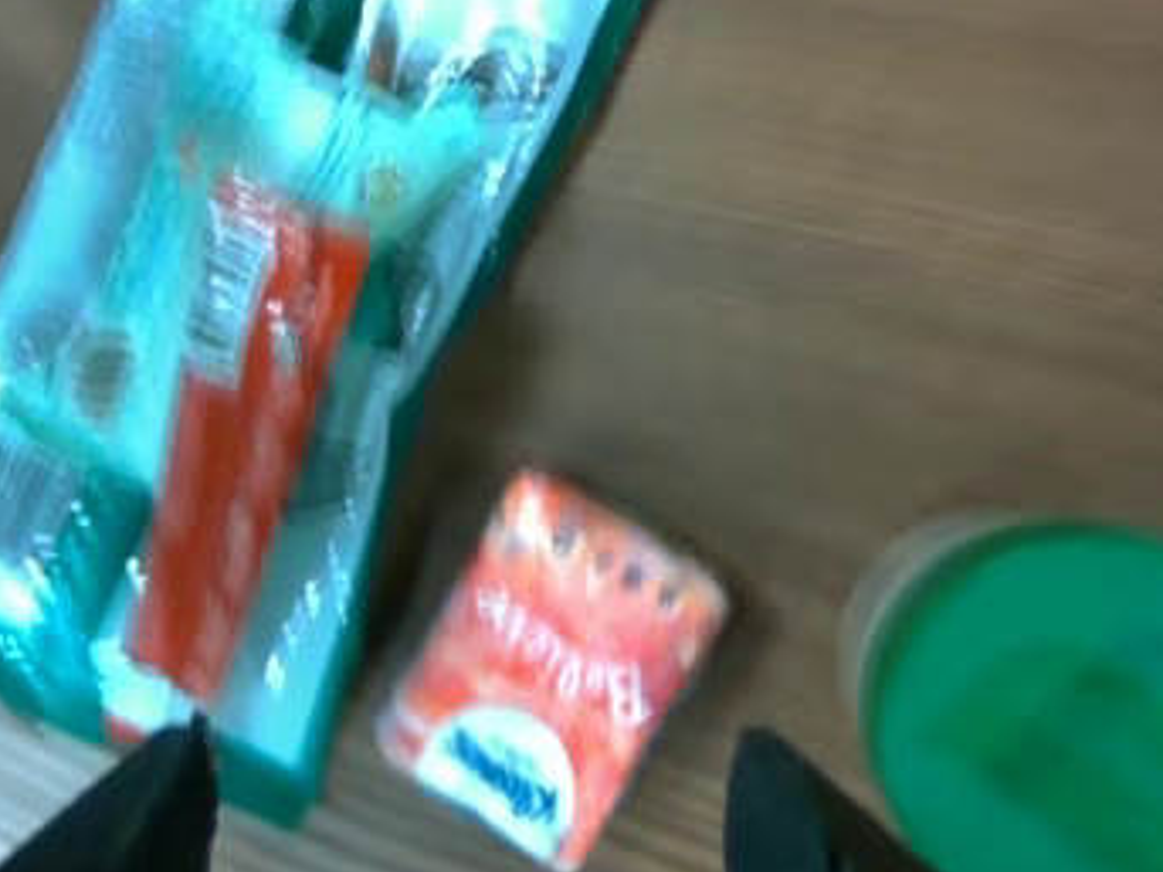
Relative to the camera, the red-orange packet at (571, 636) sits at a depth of 9.3 inches.
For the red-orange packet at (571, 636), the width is 2.1 inches.
